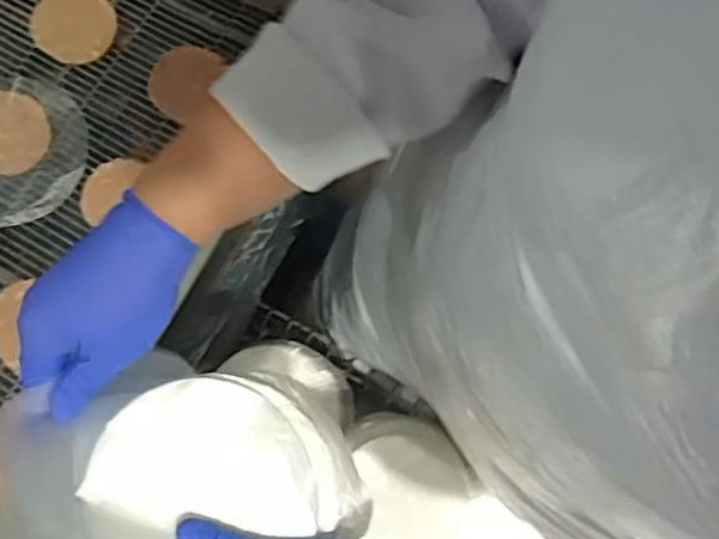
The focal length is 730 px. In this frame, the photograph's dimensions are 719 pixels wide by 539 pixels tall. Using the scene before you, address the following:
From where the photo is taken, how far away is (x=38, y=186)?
52.1 centimetres

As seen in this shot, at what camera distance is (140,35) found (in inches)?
22.36

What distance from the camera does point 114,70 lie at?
1.831 ft

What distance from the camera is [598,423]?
300mm

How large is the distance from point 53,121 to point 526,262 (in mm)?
402

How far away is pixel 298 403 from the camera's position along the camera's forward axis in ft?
1.36

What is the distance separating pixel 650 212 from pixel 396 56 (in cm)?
18.5

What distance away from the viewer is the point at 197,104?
1.843ft

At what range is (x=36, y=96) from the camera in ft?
1.75

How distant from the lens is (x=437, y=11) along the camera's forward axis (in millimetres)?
355

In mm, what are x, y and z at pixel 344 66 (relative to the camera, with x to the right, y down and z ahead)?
(-8, -100, 362)

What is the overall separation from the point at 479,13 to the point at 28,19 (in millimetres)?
387

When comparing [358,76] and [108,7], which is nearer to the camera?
[358,76]

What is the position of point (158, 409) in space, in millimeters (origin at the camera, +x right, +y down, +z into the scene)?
(-109, 76, 390)

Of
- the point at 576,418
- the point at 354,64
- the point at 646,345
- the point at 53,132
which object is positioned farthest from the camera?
the point at 53,132

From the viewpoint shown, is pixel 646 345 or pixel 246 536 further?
pixel 246 536

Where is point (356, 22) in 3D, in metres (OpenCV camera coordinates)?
(-0.002, -0.119, 0.352)

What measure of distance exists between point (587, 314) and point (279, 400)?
7.78 inches

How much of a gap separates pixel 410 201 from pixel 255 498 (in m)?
0.23

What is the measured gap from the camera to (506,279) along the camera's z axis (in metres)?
0.31

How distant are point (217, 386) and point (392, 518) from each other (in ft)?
1.31

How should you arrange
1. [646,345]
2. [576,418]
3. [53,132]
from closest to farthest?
[646,345] → [576,418] → [53,132]

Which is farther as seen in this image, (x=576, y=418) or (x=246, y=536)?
(x=246, y=536)
